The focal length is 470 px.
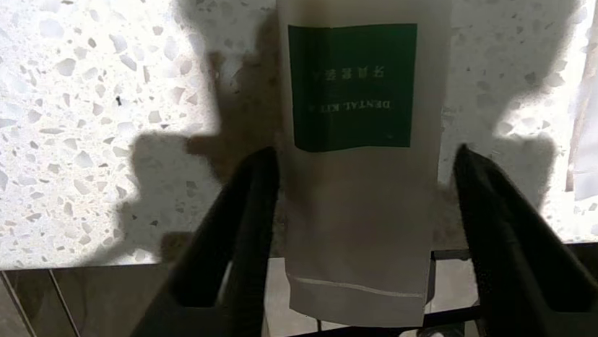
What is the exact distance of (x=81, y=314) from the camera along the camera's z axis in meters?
0.629

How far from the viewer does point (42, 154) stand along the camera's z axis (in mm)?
130

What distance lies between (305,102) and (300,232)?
41 millimetres

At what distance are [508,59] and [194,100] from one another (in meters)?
0.077

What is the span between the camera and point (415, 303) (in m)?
0.141

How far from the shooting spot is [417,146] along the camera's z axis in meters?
0.124

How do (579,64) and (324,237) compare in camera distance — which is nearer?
(579,64)

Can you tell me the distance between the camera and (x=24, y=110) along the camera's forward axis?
125mm

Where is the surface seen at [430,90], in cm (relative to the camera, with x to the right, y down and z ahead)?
(3.2, -1.9, 11.3)

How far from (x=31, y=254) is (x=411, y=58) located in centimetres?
12.4

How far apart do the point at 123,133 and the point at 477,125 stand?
0.091 m

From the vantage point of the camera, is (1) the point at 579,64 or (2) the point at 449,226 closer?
(1) the point at 579,64

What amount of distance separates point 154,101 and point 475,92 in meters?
0.080

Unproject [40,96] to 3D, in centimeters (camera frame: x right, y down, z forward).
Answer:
(-6.4, -1.8, 12.3)

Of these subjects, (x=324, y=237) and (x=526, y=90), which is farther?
(x=324, y=237)

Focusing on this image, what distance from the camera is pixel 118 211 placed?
0.451 ft

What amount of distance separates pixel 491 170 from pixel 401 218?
0.029 m

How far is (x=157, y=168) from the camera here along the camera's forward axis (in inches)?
5.12

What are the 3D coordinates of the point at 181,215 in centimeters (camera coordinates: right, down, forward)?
(-3.3, 1.3, 13.7)

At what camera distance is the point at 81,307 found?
2.070ft

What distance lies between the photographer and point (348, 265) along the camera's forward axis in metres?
0.137
